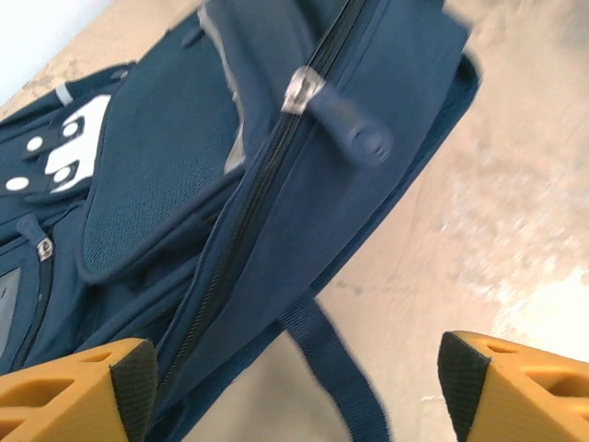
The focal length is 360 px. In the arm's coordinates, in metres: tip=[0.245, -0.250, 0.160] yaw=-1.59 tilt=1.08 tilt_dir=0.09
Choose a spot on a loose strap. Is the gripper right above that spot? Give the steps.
Loose strap: pixel (336, 368)
Going straight down, the gripper lands at: (341, 417)
Gap right in the image ≈ 0.004 m
Gap up in the image ≈ 0.014 m
Image right, in the arm's axes = (cos(yaw), sin(yaw)) = (cos(-1.59), sin(-1.59)) = (-0.019, -1.000)
Image up, in the arm's axes = (-sin(yaw), cos(yaw)) = (1.000, -0.019)
Move = gap right × image right + gap up × image up = 0.004 × (-0.019, -1.000) + 0.014 × (1.000, -0.019) = (0.014, -0.004) m
New position = tip + move = (0.245, -0.250) + (0.014, -0.004) = (0.259, -0.254) m
Length of the move = √(0.014² + (-0.004)²) = 0.015 m
Lined up (within 0.02 m)? 0.015 < 0.02, so yes
